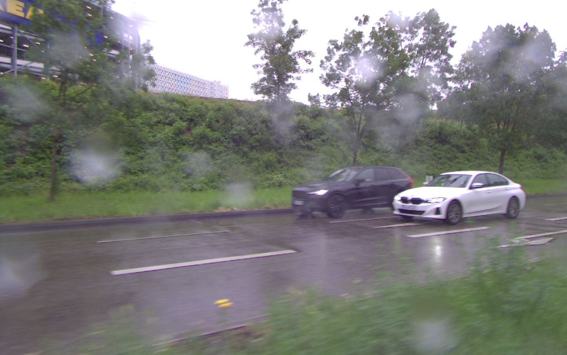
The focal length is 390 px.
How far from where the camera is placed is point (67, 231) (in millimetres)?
11028

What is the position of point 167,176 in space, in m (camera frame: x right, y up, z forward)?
(-5.73, 0.05, 19.16)

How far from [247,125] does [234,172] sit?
23.1ft

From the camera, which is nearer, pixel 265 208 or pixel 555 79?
pixel 265 208

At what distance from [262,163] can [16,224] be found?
13.6 metres

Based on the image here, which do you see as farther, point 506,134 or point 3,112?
point 506,134

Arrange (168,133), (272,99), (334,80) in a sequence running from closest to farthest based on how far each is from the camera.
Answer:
(334,80) → (168,133) → (272,99)

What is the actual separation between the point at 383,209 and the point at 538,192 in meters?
15.6

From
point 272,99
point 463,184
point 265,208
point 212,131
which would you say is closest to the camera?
point 463,184

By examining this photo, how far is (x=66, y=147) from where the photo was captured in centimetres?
1973

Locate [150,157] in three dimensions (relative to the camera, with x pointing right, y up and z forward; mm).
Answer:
(-7187, 1062, 20893)

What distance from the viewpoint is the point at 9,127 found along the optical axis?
64.7 ft

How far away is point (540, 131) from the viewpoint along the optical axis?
1052 inches

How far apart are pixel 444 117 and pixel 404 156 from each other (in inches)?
622

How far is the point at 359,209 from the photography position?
13.0 metres

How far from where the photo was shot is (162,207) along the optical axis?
12.3m

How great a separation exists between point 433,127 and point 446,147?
228 centimetres

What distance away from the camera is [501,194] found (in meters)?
11.9

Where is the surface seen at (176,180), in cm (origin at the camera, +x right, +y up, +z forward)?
(-535, -15, 1927)

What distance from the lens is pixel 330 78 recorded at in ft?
63.9

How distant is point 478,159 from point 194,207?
3103 centimetres

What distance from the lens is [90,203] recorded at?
13.3 m

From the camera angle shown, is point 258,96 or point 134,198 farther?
point 258,96
